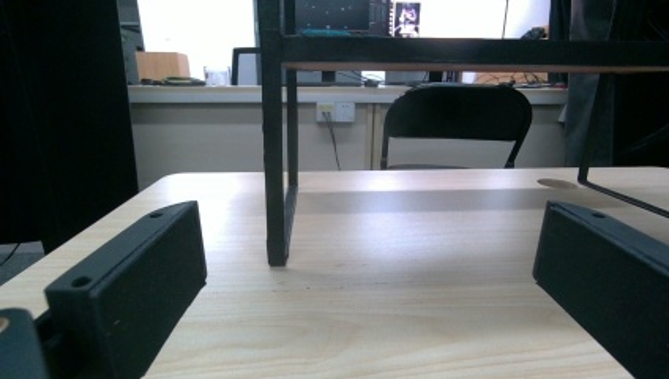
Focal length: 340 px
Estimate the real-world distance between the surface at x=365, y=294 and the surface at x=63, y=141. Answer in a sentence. I get 1.324 metres.
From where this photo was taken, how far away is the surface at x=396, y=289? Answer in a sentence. I'd say 0.243 metres.
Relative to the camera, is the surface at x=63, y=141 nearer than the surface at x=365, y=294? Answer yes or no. No
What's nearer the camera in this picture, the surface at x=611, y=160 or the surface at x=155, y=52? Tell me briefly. Closer: the surface at x=611, y=160
